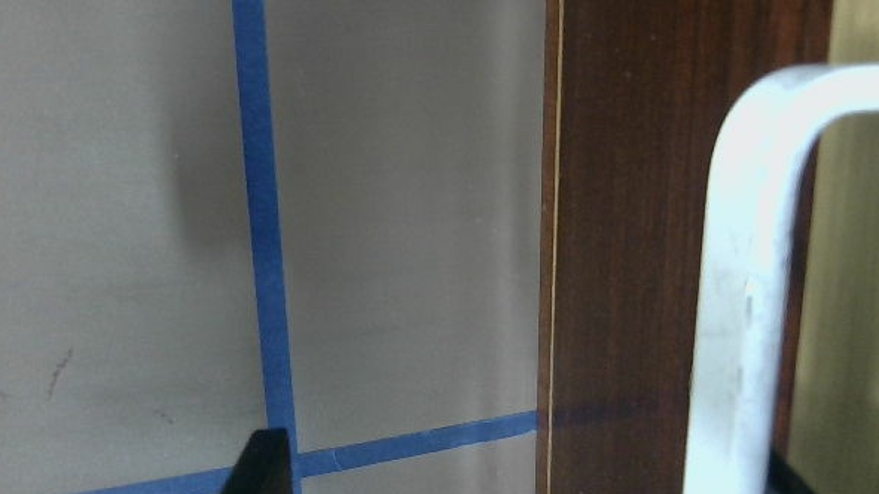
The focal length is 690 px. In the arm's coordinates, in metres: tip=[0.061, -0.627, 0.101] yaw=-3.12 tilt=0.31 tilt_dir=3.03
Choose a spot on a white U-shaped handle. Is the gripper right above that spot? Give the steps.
White U-shaped handle: pixel (741, 280)
Spot straight below the gripper: (390, 307)
Error right in the picture ≈ 0.031 m
Error up in the picture ≈ 0.046 m
Picture right, in the arm's axes = (cos(yaw), sin(yaw)) = (cos(-3.12), sin(-3.12)) = (-1.000, -0.022)
Picture up, in the arm's axes = (-sin(yaw), cos(yaw)) = (0.022, -1.000)
Move = error right * picture right + error up * picture up = 0.031 * (-1.000, -0.022) + 0.046 * (0.022, -1.000) = (-0.030, -0.047) m
New position = tip + move = (0.061, -0.627) + (-0.030, -0.047) = (0.031, -0.674) m
Distance to move = sqrt((-0.030)^2 + (-0.047)^2) = 0.056 m
Lined up (within 0.02 m)? 0.056 >= 0.02, so no
